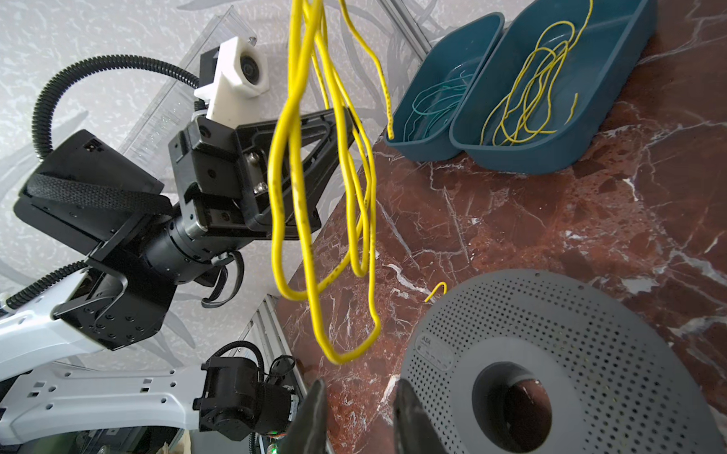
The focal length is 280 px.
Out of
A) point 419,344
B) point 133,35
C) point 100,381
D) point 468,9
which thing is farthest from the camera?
point 468,9

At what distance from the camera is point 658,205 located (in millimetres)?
258

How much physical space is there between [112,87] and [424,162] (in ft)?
1.883

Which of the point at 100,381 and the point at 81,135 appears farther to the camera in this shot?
the point at 100,381

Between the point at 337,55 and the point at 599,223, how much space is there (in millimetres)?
615

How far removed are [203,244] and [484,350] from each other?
0.234 m

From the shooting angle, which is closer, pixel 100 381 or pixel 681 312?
pixel 681 312

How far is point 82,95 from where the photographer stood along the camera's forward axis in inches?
18.89

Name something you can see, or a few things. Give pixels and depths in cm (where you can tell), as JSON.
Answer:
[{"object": "yellow cables", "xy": [275, 202]}, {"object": "grey spool", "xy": [596, 324], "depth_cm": 19.5}, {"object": "bench", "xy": [617, 184], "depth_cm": 28.8}]

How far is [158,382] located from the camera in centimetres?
34.7

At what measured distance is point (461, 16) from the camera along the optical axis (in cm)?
62.6

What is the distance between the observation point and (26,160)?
462 mm

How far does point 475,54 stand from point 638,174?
37.2 centimetres

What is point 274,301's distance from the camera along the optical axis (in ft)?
2.321

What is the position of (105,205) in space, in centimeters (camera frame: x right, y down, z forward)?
(-16.8, -1.3, 18.0)

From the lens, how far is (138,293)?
0.707 feet

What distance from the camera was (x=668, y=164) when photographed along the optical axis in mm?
268

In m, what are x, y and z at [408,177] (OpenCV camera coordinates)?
(0.084, -0.087, 0.538)
